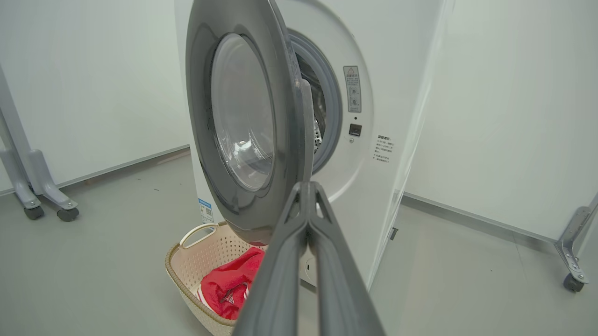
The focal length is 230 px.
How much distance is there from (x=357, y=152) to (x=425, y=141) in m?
0.633

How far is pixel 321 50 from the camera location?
402 mm

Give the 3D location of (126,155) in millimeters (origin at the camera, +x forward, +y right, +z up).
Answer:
(1032, -773, 141)

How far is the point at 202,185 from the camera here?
2.289 feet

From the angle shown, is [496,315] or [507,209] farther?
[507,209]

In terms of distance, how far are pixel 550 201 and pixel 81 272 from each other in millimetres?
1525

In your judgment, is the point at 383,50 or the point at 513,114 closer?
the point at 383,50

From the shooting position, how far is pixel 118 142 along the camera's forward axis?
997 millimetres

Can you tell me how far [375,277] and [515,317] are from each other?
1.245ft

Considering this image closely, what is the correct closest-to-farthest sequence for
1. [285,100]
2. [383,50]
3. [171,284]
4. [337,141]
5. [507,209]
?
[285,100] < [383,50] < [337,141] < [171,284] < [507,209]

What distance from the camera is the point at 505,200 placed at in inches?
33.03

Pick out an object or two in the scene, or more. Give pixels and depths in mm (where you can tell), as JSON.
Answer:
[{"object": "cream basket", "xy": [186, 261], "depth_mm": 586}, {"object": "white washing machine", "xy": [373, 107], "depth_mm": 389}, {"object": "washing machine door", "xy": [247, 126]}, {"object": "red clothes", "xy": [226, 284], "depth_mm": 524}]

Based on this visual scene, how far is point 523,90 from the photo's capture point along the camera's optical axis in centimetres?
71.0

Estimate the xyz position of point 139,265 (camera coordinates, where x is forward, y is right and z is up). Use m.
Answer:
(0.695, -0.480, -0.240)

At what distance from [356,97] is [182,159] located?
1.369 meters

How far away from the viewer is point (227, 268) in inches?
24.22

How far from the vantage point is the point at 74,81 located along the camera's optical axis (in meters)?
0.825

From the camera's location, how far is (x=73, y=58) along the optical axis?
0.801m
